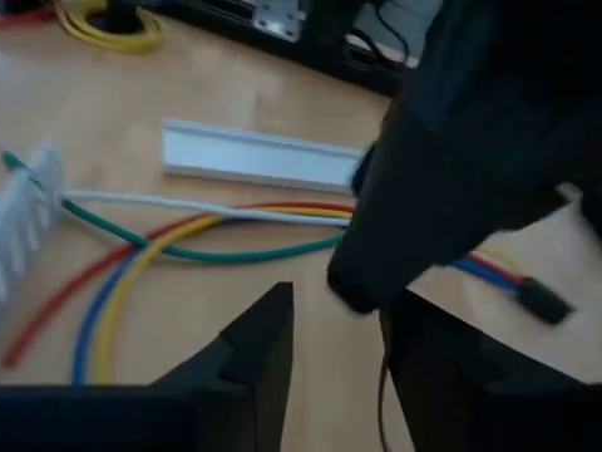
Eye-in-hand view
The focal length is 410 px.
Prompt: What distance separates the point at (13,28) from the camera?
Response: around 31.6 cm

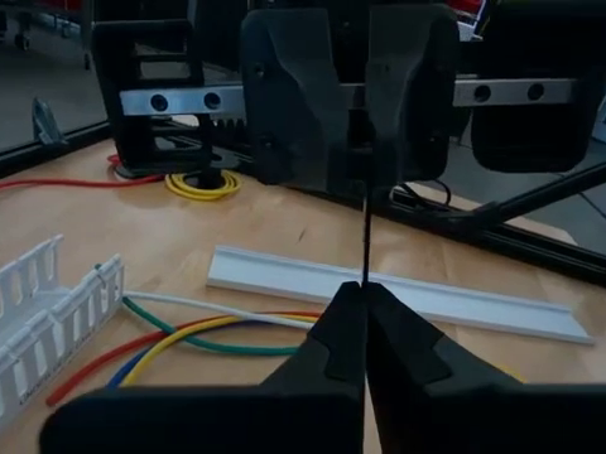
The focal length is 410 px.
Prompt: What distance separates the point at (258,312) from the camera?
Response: around 33.4 cm

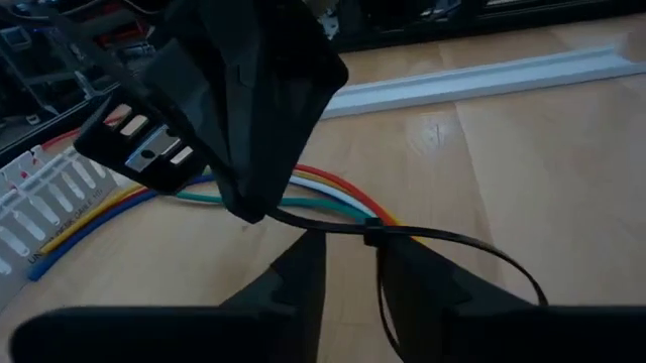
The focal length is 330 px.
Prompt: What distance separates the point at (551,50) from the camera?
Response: around 34.4 cm

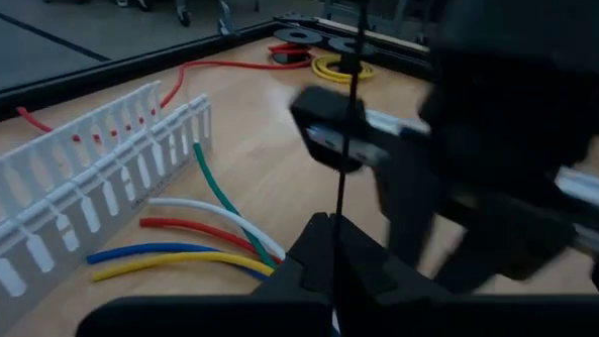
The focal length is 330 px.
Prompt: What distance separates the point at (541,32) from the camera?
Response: around 9.8 cm

